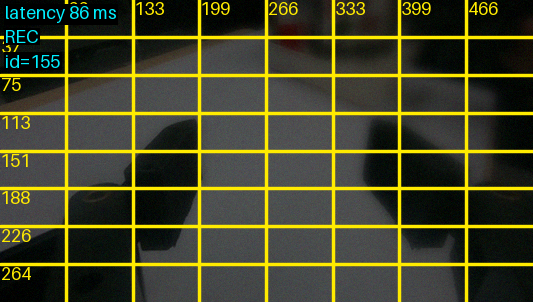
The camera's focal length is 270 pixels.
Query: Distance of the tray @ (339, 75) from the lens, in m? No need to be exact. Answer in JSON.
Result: {"result_m": 0.41}
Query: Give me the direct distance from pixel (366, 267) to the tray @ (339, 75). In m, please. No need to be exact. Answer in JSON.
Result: {"result_m": 0.28}
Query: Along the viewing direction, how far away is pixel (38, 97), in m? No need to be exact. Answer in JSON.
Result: {"result_m": 0.41}
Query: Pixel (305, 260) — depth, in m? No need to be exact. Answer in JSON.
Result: {"result_m": 0.22}
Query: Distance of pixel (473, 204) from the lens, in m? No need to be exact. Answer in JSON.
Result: {"result_m": 0.07}
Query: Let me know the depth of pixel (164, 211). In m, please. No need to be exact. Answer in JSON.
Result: {"result_m": 0.08}
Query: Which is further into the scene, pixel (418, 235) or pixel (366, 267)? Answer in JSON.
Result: {"result": "pixel (366, 267)"}
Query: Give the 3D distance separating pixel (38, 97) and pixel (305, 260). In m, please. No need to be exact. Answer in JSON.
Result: {"result_m": 0.45}
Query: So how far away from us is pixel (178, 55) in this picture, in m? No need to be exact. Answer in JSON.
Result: {"result_m": 0.57}
